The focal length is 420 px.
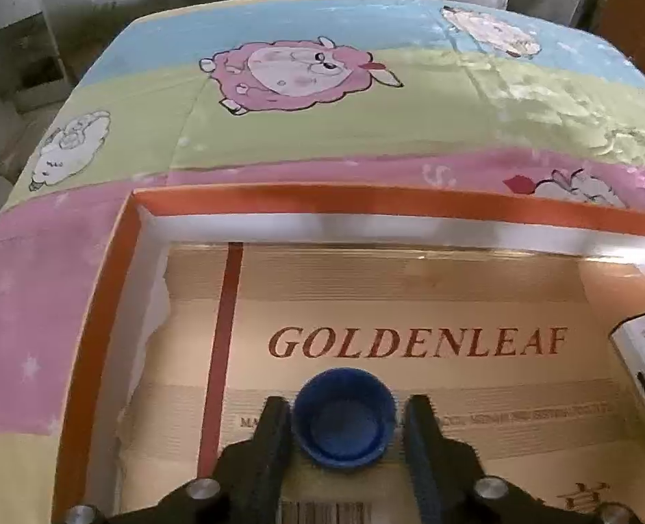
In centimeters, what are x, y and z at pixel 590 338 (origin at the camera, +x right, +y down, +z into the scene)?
(10.7, 2.9, 14.2)

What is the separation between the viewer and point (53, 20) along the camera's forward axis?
118.4 cm

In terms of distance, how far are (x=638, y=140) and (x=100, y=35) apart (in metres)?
1.793

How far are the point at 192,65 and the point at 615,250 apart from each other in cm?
29.0

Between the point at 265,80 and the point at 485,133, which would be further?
the point at 265,80

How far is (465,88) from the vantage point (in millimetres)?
249

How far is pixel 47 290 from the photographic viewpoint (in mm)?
159

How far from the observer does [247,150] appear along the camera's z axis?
0.688 ft

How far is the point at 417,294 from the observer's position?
154 millimetres

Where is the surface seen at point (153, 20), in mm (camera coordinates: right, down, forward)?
(-171, -243, 346)

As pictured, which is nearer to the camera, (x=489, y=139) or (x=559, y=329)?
(x=559, y=329)

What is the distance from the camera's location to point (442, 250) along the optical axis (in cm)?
16.5

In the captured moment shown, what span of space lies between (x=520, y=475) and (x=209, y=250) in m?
0.142

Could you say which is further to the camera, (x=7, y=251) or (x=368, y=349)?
(x=7, y=251)

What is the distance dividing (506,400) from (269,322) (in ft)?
0.286

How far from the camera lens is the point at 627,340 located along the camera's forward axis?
5.22 inches

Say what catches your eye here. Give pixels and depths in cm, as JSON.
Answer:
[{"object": "pastel cartoon-sheep cloth", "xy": [327, 130], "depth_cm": 21.9}, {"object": "orange-rimmed shallow box", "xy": [355, 201], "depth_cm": 15.0}, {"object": "blue bottle cap", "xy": [343, 427], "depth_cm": 11.6}]

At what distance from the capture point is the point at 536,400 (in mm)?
127
